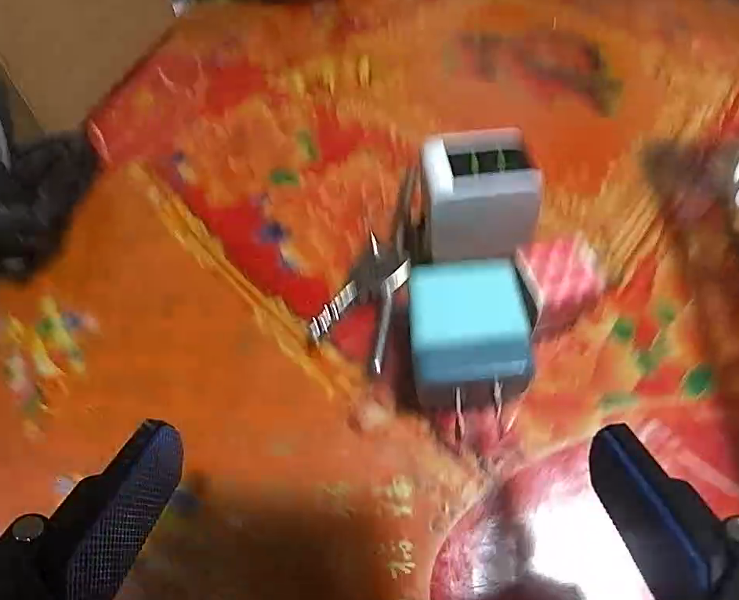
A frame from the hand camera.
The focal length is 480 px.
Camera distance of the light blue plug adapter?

164 mm

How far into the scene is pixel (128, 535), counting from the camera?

78 mm

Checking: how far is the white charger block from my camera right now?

179 mm

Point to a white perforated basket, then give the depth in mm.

No white perforated basket in view, so I can't say.

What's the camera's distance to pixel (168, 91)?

339 mm

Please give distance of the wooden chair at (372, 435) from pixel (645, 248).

I can't see the wooden chair here.

